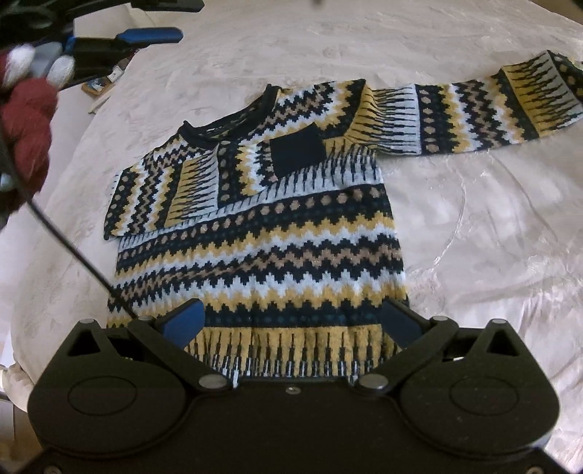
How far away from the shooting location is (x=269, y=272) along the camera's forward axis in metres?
0.242

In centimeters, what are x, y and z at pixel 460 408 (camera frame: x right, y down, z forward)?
(3.6, 3.6, 4.3)

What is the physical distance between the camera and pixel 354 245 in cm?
22.2

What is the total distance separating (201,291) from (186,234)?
7.9cm

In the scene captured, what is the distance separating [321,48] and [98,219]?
19.46 inches

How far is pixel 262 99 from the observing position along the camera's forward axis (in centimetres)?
33.7

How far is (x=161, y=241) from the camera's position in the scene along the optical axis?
1.032ft

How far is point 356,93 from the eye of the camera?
0.278 meters

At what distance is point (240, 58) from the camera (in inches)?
17.02

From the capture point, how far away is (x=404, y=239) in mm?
209

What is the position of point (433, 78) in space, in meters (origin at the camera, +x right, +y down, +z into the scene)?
(0.164, -0.201, 0.251)

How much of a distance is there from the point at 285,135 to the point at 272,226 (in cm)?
12.0

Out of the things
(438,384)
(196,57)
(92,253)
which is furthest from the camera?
(196,57)

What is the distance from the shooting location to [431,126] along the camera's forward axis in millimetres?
234

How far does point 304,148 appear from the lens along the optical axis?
0.921ft

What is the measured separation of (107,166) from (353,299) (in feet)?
1.927

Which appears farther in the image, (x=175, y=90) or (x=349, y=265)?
(x=175, y=90)

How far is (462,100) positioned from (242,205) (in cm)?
27.7

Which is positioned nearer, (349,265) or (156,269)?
(349,265)

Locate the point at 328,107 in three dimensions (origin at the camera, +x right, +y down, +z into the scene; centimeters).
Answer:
(3.6, -16.2, 28.7)

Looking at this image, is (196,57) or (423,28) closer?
(423,28)

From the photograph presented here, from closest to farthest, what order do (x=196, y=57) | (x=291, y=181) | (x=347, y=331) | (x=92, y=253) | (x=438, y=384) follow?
(x=438, y=384), (x=347, y=331), (x=291, y=181), (x=92, y=253), (x=196, y=57)

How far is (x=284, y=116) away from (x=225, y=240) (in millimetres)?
167
